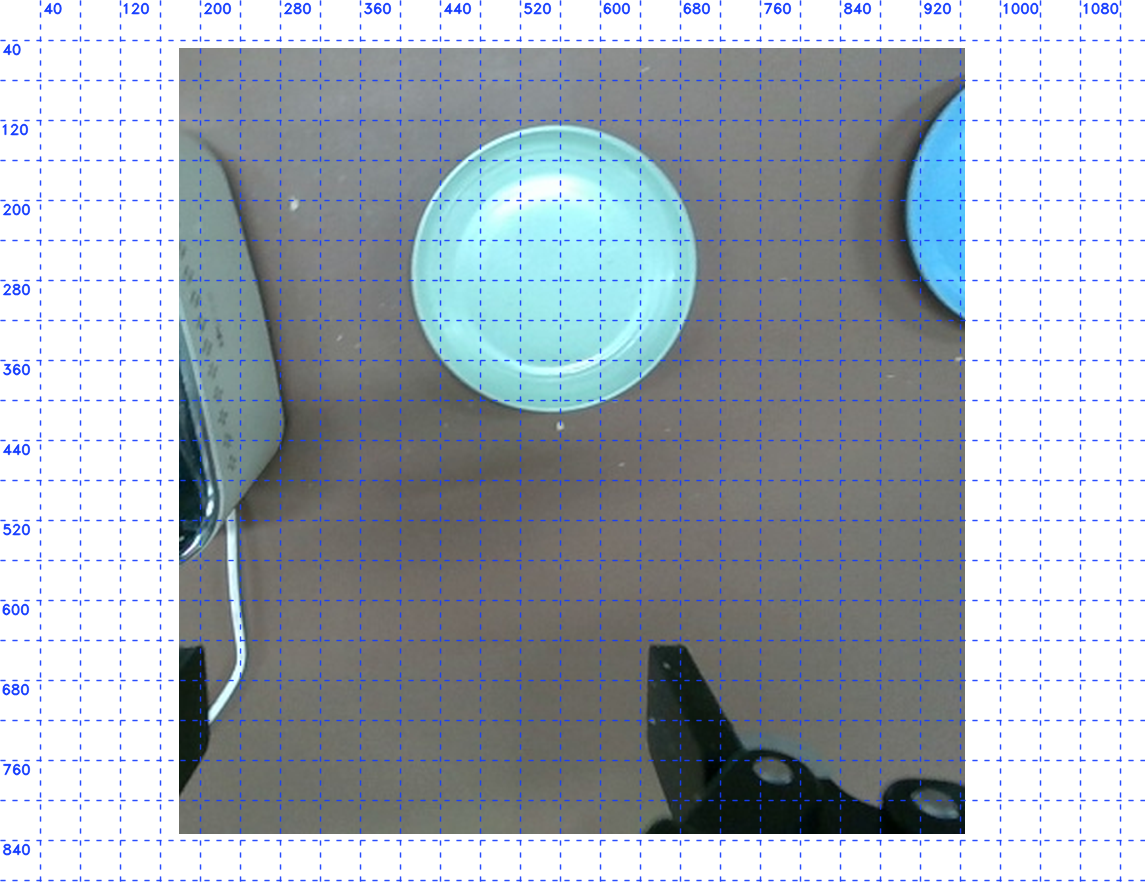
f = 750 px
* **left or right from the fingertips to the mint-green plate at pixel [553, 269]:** right
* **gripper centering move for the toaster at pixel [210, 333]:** left: 13.8 cm, up: 6.4 cm
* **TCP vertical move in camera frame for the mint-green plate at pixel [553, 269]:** up
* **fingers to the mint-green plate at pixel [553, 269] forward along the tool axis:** 39.0 cm
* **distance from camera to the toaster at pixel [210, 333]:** 41.4 cm
